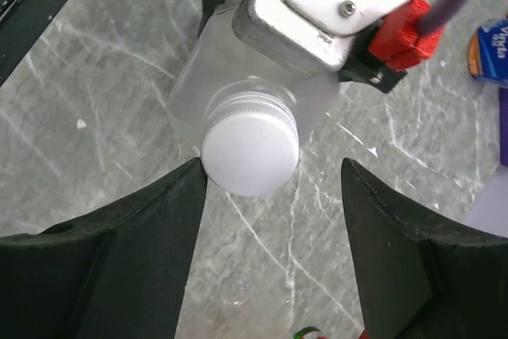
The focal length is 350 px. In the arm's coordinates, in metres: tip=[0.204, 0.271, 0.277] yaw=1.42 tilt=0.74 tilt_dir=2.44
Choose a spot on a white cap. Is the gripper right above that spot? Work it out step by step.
White cap: at (251, 142)
Spot straight below the gripper: (272, 166)
Gap right in the picture ~ -0.012 m
Gap up in the picture ~ 0.015 m
Picture right, in the arm's axes = (cos(yaw), sin(yaw)) = (cos(1.42), sin(1.42)) = (0.150, 0.989)
Picture up, in the arm's axes = (-sin(yaw), cos(yaw)) = (-0.989, 0.150)
Move = gap right * picture right + gap up * picture up = -0.012 * (0.150, 0.989) + 0.015 * (-0.989, 0.150) = (-0.017, -0.010) m
Goal = tip + move = (0.204, 0.271) + (-0.017, -0.010) = (0.187, 0.261) m
Distance to move = sqrt((-0.017)**2 + (-0.010)**2) = 0.01972 m
Lined up (within 0.02 m)? 0.01972 < 0.02, so yes
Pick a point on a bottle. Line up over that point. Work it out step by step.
Bottle: at (243, 108)
Spot straight below the gripper: (272, 166)
Gap right in the picture ~ -0.013 m
Gap up in the picture ~ 0.028 m
Picture right, in the arm's axes = (cos(yaw), sin(yaw)) = (cos(1.42), sin(1.42)) = (0.150, 0.989)
Picture up, in the arm's axes = (-sin(yaw), cos(yaw)) = (-0.989, 0.150)
Move = gap right * picture right + gap up * picture up = -0.013 * (0.150, 0.989) + 0.028 * (-0.989, 0.150) = (-0.030, -0.009) m
Goal = tip + move = (0.204, 0.271) + (-0.030, -0.009) = (0.174, 0.262) m
Distance to move = sqrt((-0.030)**2 + (-0.009)**2) = 0.031 m
Already lined up (within 0.02 m)? 0.031 >= 0.02, so no
